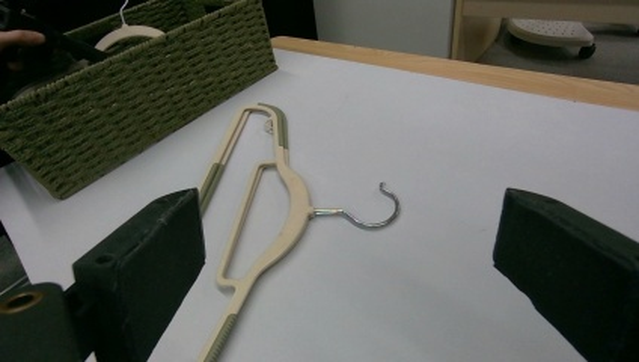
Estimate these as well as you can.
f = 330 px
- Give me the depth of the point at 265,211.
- 32.1 cm
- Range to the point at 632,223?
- 24.4 cm
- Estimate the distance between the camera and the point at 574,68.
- 148.8 cm
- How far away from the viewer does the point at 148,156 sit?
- 43.4 cm
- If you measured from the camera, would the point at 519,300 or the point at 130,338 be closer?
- The point at 130,338
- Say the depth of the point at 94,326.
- 6.0 cm
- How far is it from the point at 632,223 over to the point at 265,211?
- 29.7 cm
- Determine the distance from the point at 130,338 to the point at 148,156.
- 42.3 cm
